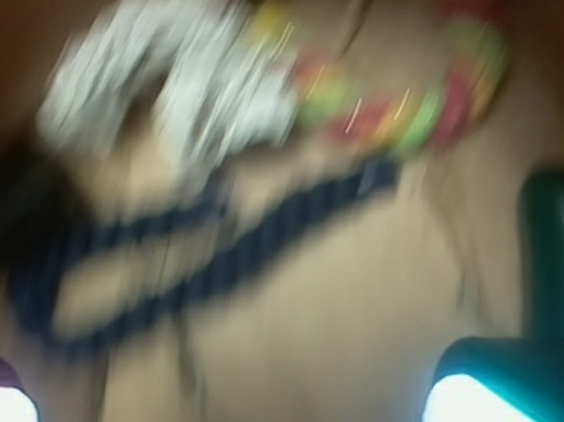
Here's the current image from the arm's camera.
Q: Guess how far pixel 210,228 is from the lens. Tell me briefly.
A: Looks like 18.4 cm.
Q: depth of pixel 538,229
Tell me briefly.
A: Around 17.4 cm.
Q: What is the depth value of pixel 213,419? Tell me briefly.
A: Pixel 213,419 sits about 17.5 cm away.
